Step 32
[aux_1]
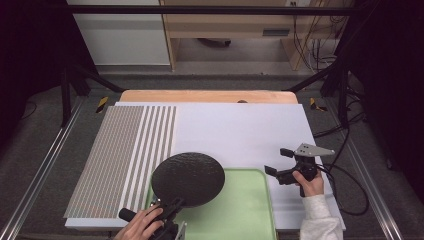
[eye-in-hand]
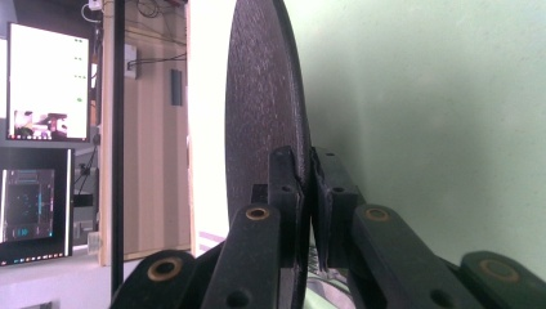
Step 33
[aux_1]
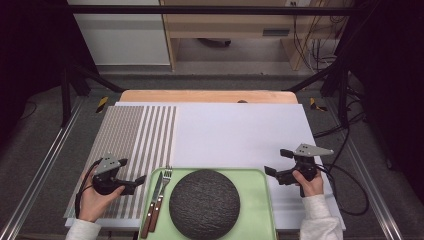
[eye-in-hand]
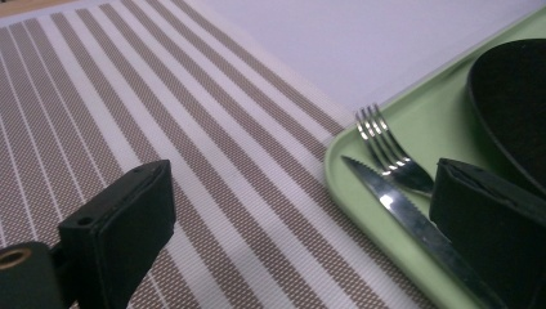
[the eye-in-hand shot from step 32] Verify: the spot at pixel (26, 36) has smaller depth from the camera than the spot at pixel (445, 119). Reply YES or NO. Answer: NO
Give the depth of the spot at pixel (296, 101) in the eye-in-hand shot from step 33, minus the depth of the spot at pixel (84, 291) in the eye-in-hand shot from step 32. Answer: -1.00 metres
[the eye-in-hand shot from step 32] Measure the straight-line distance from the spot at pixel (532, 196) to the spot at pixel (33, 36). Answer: 2.08 metres
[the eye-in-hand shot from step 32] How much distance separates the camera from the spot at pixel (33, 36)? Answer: 1.50 metres
